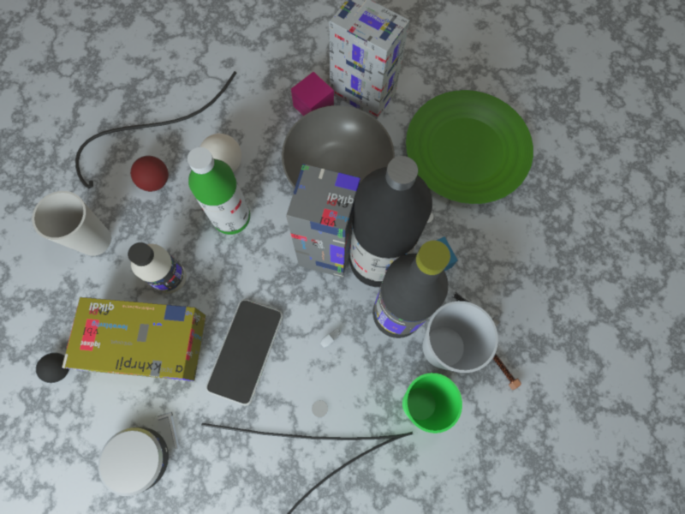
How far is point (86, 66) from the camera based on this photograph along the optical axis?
88.8cm

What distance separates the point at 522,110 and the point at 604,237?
25.5 cm

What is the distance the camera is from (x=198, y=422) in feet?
2.353

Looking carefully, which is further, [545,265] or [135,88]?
[135,88]

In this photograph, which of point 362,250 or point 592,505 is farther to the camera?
point 592,505

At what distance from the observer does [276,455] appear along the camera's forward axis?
0.706 m

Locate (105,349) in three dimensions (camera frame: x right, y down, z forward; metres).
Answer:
(-0.322, 0.125, 0.685)

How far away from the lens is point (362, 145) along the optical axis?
32.98 inches

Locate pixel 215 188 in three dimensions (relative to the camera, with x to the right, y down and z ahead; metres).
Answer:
(-0.166, -0.089, 0.657)

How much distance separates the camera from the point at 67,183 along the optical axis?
82.2cm

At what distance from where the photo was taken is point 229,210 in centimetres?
71.6

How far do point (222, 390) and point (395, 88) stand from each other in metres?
0.562

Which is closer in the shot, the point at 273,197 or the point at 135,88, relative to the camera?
the point at 273,197

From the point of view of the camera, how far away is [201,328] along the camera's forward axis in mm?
744

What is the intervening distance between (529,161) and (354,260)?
13.69 inches

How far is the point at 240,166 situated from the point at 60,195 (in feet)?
0.879

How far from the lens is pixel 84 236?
70.9 centimetres
